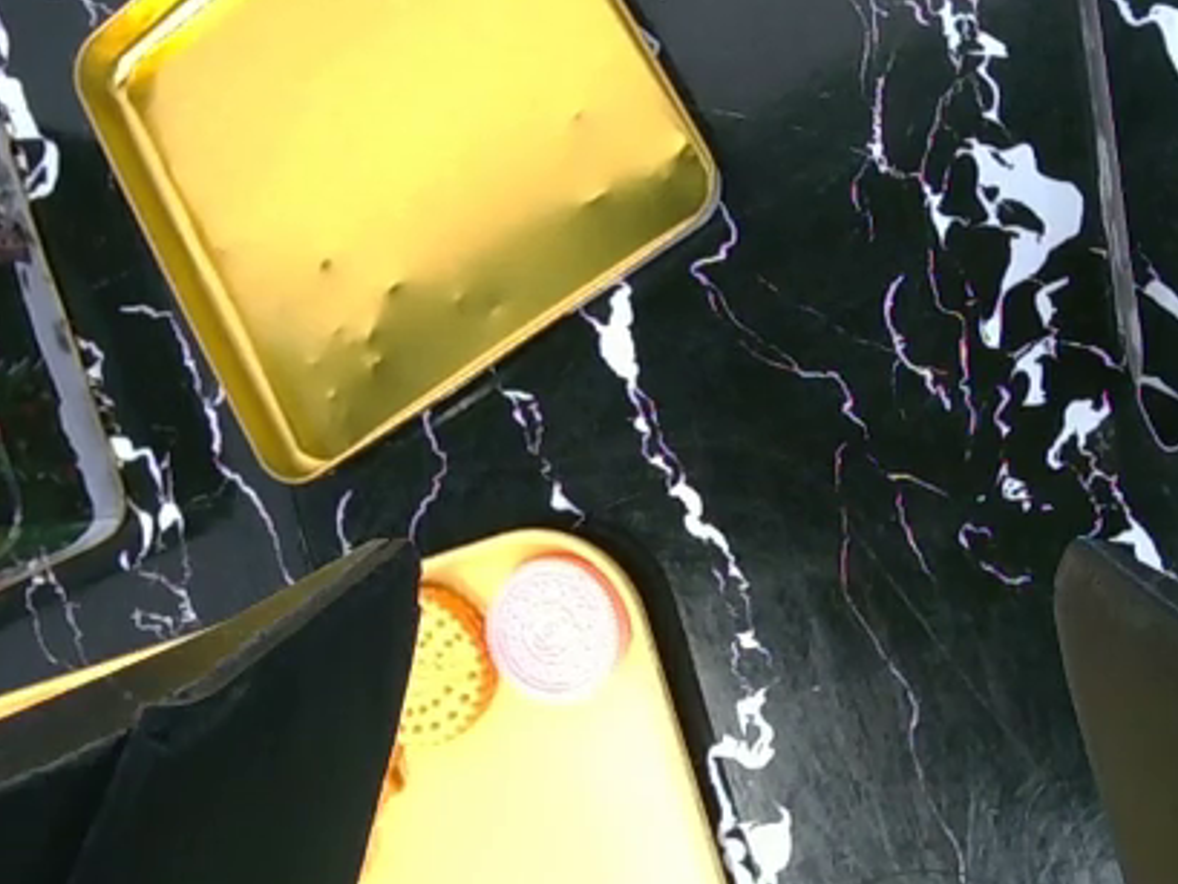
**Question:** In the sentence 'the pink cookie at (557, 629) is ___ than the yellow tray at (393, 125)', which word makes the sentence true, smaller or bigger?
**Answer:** smaller

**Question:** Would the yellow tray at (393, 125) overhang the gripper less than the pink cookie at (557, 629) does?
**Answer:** no

